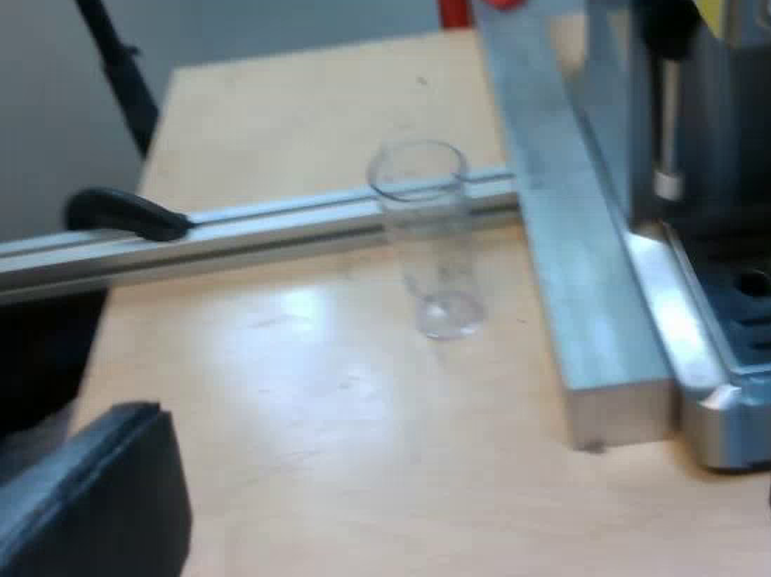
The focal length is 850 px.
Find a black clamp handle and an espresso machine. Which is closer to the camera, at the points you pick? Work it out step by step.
Black clamp handle: at (127, 212), depth ≈ 56.4 cm
Espresso machine: at (759, 72), depth ≈ 43.0 cm
Depths: 43.0 < 56.4
Answer: espresso machine
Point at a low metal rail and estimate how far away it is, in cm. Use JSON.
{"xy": [253, 233], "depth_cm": 56.5}
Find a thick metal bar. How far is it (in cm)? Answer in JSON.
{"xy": [569, 253], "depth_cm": 48.2}
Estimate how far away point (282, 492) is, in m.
0.451
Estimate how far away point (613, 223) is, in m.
0.496
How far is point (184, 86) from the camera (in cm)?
76.9
